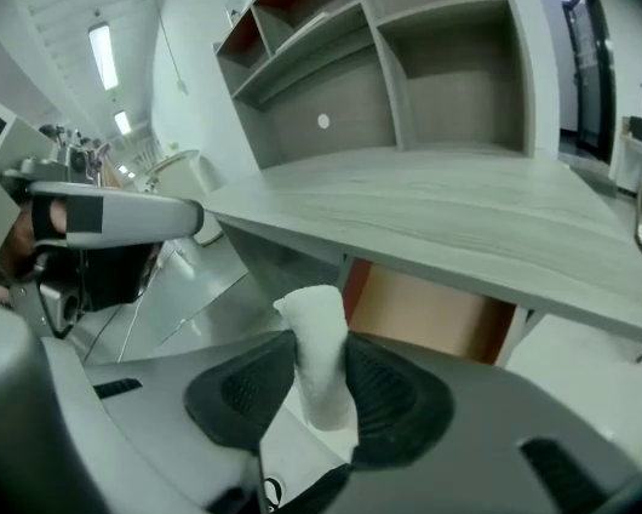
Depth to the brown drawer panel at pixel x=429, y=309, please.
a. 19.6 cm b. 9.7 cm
a. 19.6 cm

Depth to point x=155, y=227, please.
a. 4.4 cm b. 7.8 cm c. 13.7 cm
b. 7.8 cm

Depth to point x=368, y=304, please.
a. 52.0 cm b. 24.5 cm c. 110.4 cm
b. 24.5 cm

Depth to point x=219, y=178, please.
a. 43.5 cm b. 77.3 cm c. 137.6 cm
c. 137.6 cm

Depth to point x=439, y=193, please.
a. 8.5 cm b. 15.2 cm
b. 15.2 cm

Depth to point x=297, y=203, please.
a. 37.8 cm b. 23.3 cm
b. 23.3 cm

